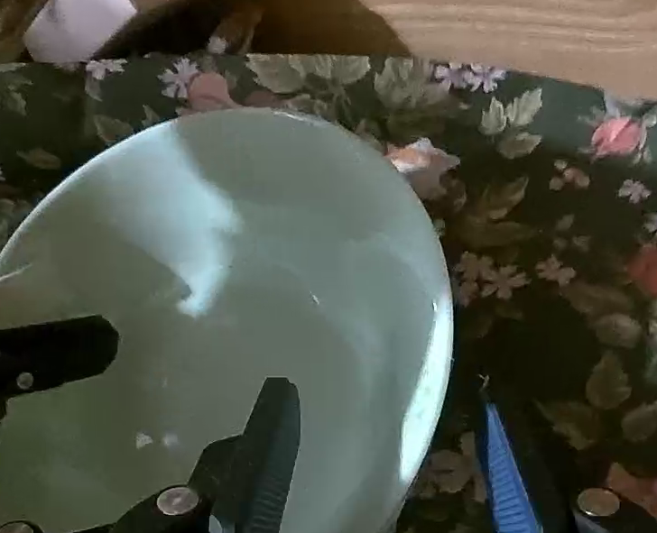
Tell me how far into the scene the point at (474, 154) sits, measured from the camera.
about 208 mm
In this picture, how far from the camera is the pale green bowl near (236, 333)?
about 175 mm
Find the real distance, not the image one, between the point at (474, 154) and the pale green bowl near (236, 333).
about 112 mm
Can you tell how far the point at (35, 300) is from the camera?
about 164 mm
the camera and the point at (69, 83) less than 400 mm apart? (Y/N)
Y
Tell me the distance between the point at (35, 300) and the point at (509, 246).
about 157 mm
